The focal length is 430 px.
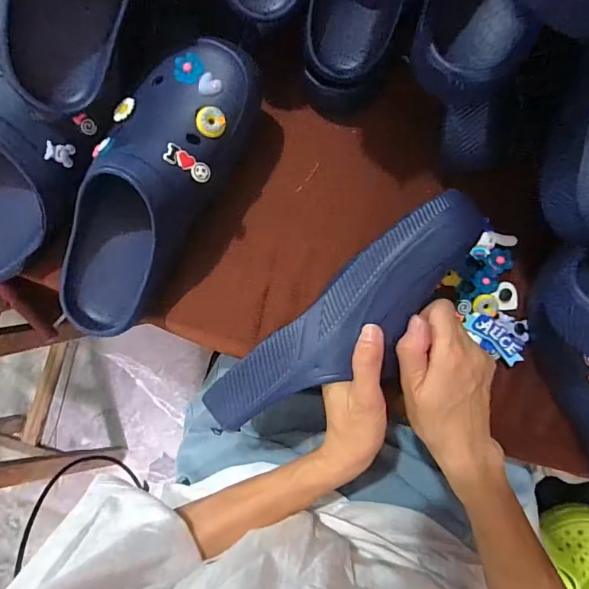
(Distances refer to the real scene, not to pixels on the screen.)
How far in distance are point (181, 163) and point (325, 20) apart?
19.3 centimetres

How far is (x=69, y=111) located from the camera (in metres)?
0.36

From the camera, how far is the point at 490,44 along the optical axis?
13.01 inches

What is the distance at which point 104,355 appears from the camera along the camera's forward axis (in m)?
1.12

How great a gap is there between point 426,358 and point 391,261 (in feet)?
0.26

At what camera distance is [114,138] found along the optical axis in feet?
1.20

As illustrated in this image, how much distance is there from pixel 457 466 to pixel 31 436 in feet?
3.16

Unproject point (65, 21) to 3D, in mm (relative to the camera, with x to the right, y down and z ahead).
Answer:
(-181, -216, 341)

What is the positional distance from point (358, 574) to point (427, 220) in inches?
11.02

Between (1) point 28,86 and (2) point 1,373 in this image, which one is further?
(2) point 1,373

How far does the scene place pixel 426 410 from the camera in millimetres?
327

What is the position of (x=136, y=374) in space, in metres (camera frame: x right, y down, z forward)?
(-0.412, 0.210, 1.125)

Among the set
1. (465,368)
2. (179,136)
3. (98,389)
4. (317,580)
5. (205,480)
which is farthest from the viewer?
(98,389)

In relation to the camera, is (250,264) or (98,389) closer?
(250,264)

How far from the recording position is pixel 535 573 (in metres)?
0.32

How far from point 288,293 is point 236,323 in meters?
0.07

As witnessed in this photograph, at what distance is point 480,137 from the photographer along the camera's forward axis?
1.223 ft

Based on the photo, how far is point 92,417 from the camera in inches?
44.50

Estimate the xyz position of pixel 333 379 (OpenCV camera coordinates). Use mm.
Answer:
(30, 66, 332)

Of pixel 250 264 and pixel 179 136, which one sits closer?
pixel 179 136

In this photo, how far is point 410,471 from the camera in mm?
482

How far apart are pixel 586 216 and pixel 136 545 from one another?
1.261 ft

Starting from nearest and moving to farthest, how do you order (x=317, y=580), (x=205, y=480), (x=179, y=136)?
(x=317, y=580) → (x=179, y=136) → (x=205, y=480)
